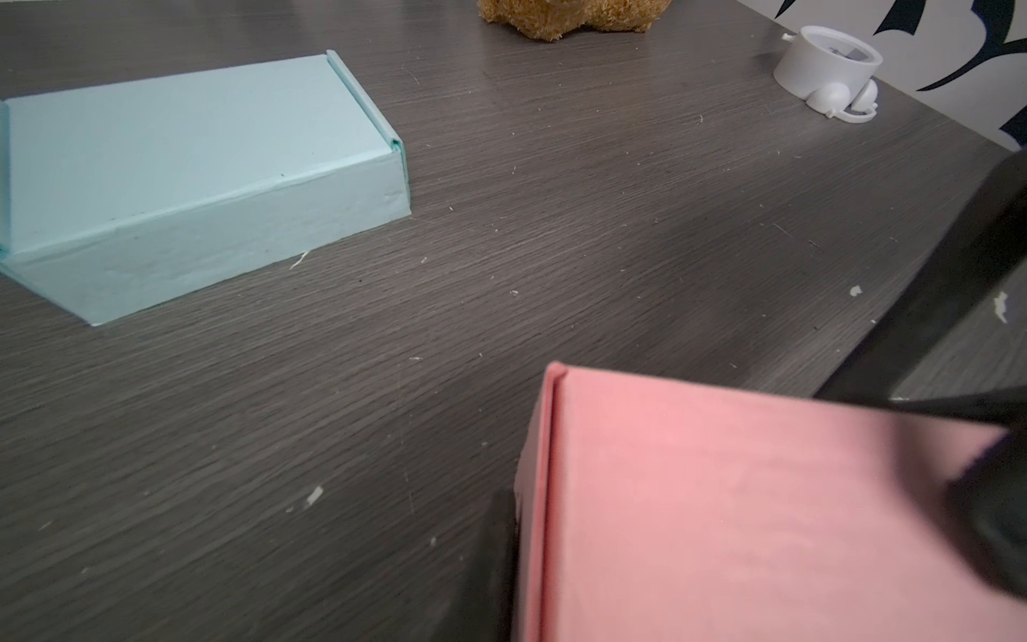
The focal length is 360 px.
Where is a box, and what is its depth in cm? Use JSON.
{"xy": [176, 181], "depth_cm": 15.3}
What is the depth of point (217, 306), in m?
0.170
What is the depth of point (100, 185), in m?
0.146
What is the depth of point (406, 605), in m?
0.121
